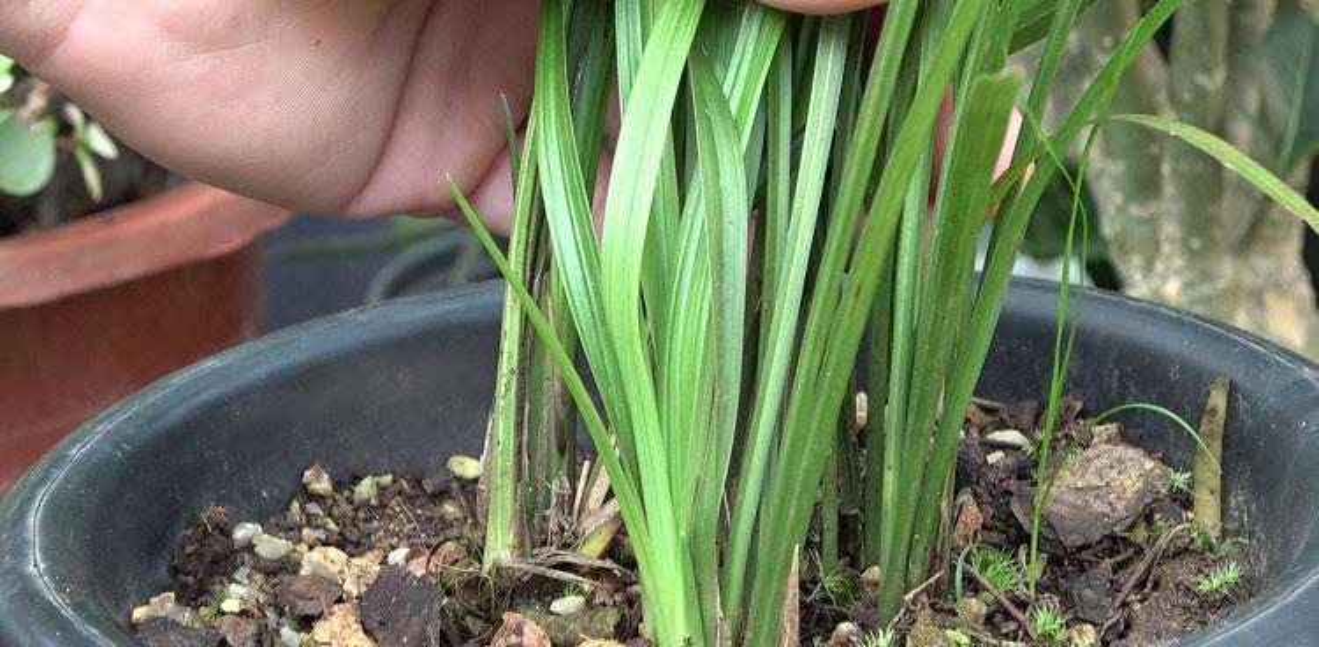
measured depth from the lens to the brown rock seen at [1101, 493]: 0.413 m
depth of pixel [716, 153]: 0.365 m
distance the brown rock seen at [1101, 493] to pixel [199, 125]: 0.185 m
